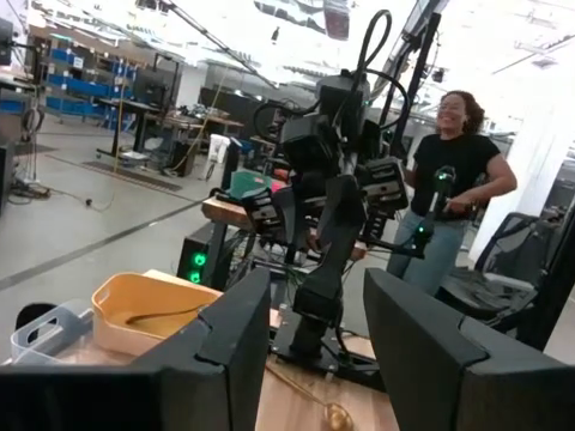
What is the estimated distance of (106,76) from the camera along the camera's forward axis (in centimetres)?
562.2

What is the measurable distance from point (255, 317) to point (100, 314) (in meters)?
0.61

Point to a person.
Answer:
(452, 180)

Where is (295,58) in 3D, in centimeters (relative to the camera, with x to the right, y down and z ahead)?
(10.7, -218.6, 538.6)

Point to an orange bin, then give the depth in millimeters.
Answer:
[146, 313], 713 millimeters

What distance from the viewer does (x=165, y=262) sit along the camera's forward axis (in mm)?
3123

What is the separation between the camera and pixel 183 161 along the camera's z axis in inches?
233.13

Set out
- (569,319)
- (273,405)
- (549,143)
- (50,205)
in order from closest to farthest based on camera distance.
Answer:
(273,405), (50,205), (569,319), (549,143)

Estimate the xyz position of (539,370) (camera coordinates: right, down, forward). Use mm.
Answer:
(30, 18, 45)

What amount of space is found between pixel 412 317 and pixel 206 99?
6.00 m

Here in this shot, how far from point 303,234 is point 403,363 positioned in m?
0.34

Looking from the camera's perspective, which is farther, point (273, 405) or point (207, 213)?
point (207, 213)

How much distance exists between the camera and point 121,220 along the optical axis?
147.61 inches

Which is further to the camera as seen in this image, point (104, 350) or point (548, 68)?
point (548, 68)

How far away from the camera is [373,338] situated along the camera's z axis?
0.323 feet

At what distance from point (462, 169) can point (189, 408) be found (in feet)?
7.29

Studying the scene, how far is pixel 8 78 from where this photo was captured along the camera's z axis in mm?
3607

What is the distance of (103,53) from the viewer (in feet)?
18.09

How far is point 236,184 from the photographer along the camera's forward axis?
2040 millimetres
